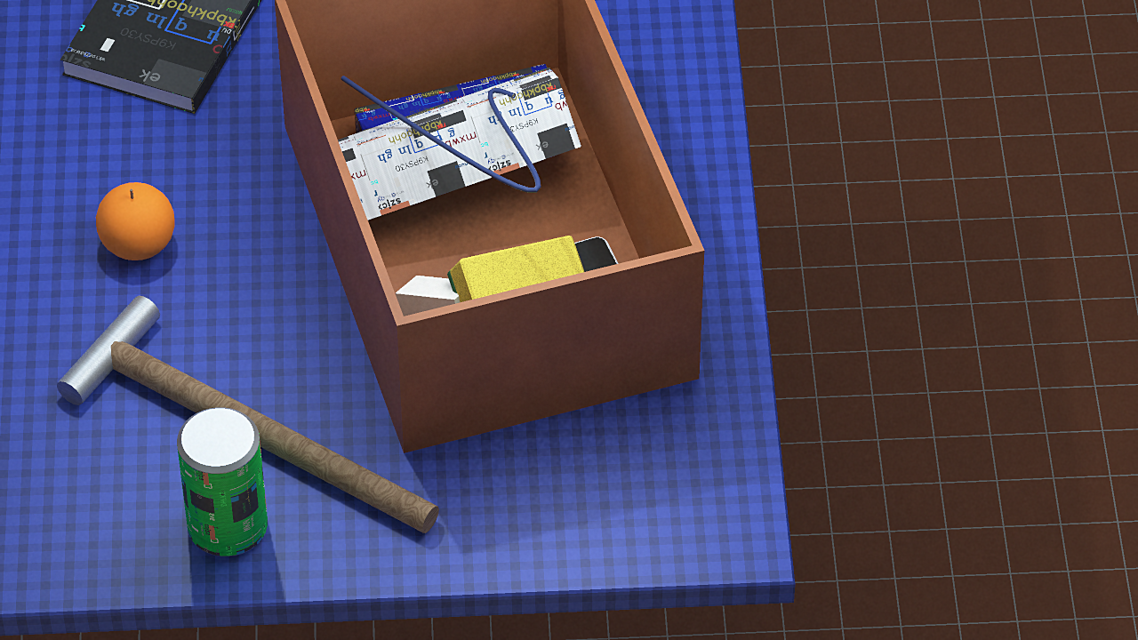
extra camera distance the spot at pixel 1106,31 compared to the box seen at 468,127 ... 1.19 metres.
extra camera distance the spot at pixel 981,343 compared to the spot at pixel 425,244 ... 0.85 metres.
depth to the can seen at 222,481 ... 3.23 metres.
